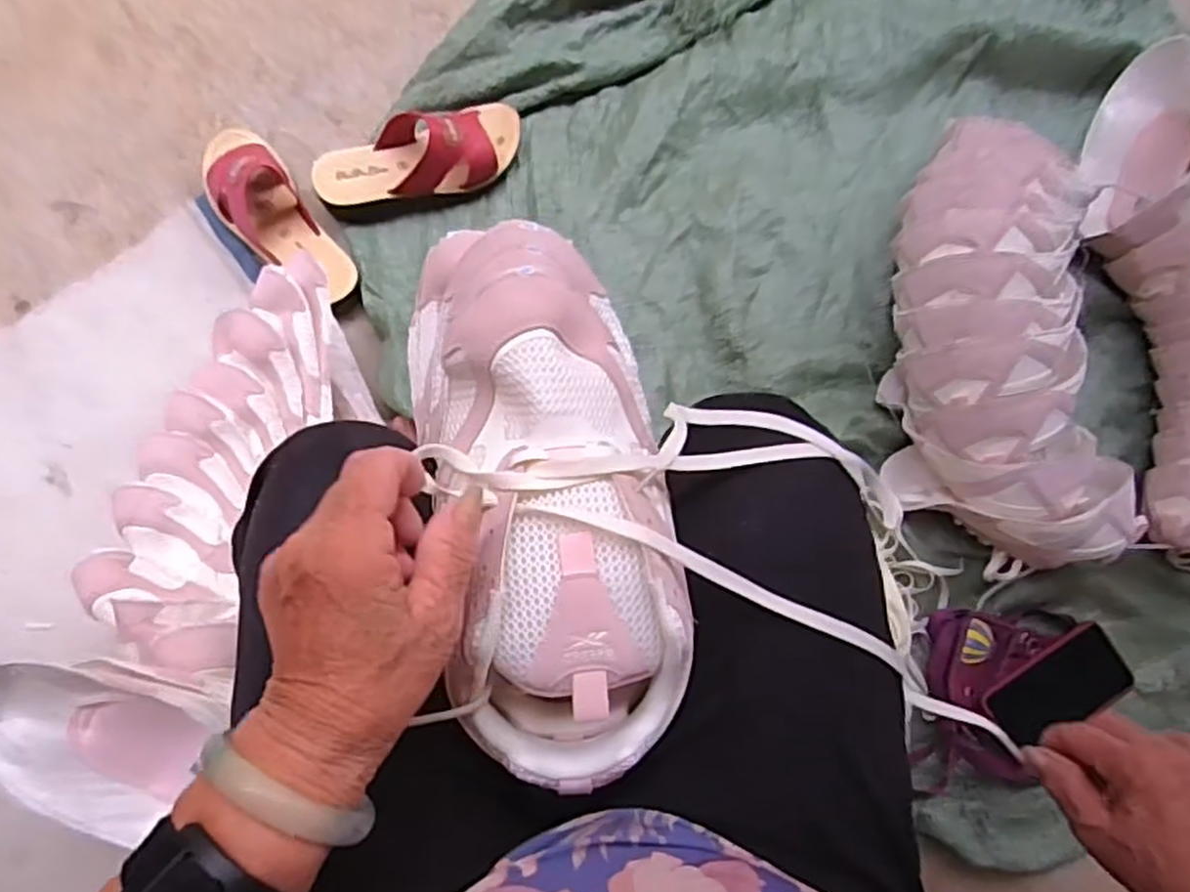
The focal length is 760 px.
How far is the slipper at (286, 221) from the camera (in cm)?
79.1
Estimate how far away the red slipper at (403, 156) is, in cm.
81.1
